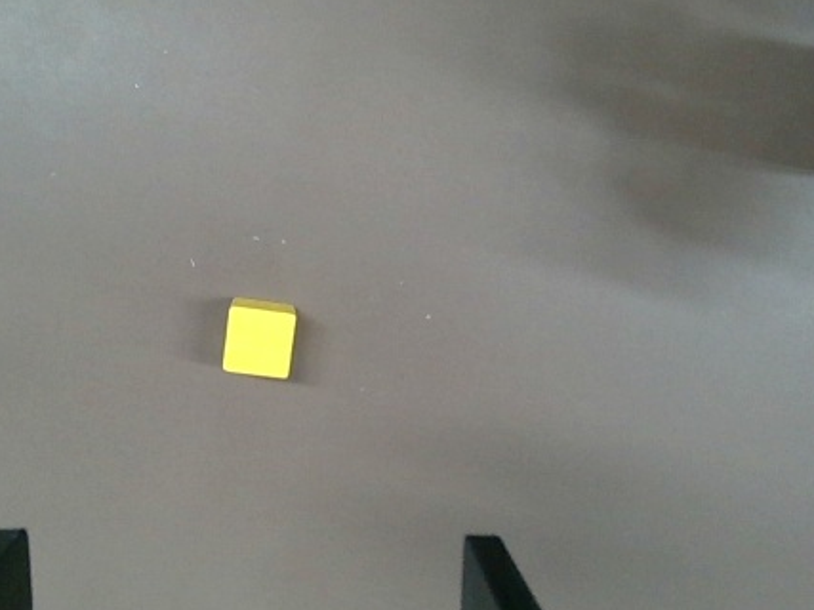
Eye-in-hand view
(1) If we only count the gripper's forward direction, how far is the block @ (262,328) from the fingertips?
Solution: It's 383 mm.
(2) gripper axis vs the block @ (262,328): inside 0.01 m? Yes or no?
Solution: no
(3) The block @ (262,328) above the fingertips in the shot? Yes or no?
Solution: Yes.
